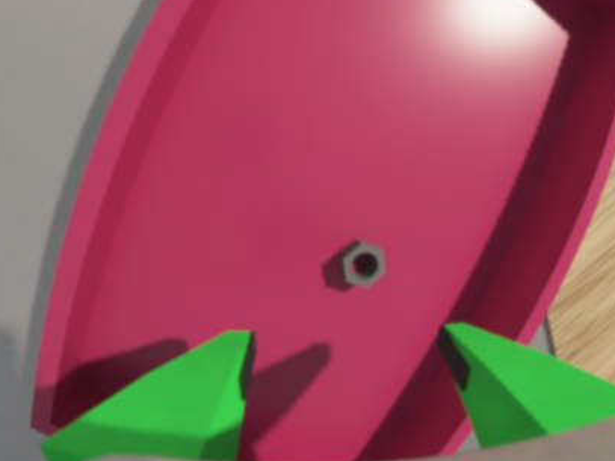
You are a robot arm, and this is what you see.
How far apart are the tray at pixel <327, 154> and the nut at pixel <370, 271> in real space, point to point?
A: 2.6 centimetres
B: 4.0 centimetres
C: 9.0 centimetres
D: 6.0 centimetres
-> B
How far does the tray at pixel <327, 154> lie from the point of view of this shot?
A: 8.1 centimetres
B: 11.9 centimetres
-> B
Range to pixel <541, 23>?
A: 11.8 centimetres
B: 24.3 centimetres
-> A
